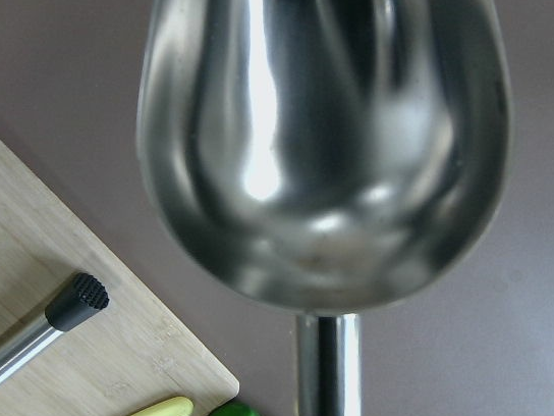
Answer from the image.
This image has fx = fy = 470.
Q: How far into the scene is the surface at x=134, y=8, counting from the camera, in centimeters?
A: Around 31.6 cm
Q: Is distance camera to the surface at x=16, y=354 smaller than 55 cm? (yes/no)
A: Yes
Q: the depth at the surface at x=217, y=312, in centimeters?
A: Around 38.7 cm
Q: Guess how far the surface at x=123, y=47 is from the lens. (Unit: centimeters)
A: Around 32.3 cm
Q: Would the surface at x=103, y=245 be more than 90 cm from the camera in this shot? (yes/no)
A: No
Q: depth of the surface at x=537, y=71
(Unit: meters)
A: Around 0.344 m
